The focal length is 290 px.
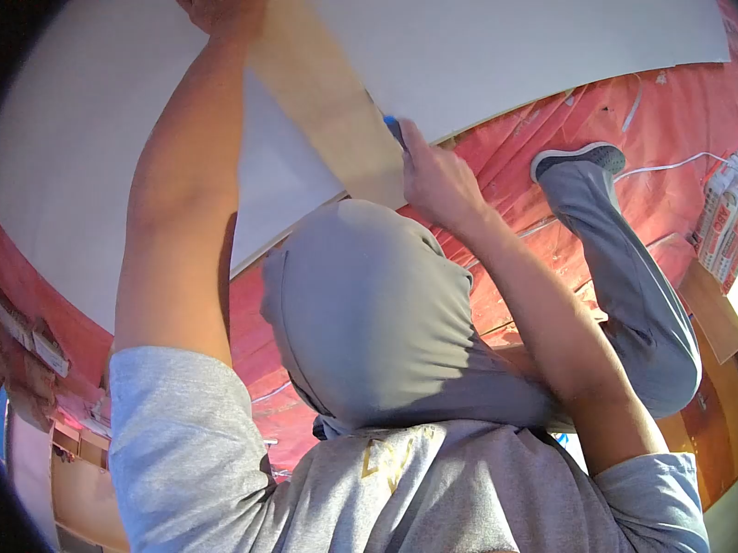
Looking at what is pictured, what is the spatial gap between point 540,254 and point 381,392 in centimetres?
67.5

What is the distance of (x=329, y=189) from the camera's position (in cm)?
49.8

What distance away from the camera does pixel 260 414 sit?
1269 mm

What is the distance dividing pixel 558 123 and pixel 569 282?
0.573 metres

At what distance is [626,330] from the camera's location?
28.5 cm

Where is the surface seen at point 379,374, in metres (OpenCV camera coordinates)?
(0.006, 0.067, 0.188)

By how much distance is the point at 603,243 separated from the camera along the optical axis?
345 millimetres

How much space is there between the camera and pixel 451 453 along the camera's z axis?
20.2cm

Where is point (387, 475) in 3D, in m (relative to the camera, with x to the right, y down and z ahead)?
(0.009, 0.137, 0.161)

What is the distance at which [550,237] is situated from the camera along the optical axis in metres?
0.633

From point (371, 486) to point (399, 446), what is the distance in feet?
0.146

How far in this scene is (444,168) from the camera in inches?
11.92

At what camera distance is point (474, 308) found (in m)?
0.899

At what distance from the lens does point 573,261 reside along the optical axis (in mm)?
716

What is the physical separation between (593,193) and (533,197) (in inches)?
7.26

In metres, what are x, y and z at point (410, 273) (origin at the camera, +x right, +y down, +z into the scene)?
(0.025, -0.002, 0.168)
